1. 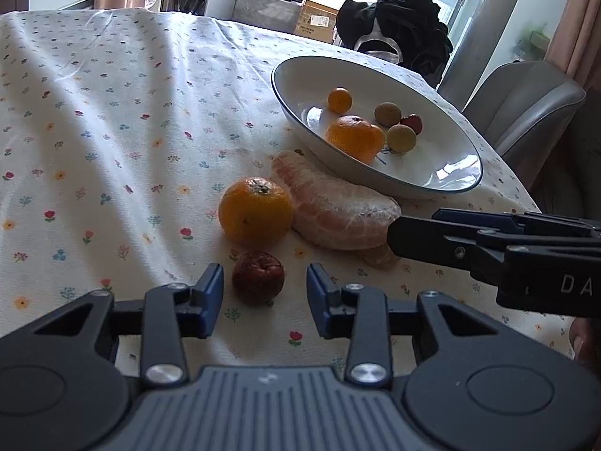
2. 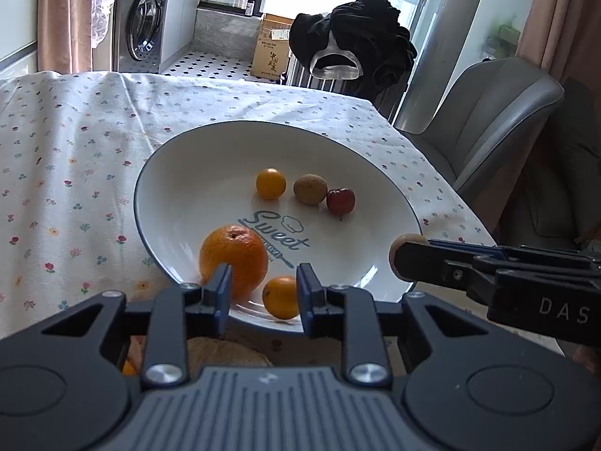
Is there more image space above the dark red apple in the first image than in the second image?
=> Yes
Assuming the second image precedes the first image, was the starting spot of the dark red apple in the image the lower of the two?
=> No
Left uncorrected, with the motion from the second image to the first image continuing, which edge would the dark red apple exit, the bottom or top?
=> Bottom
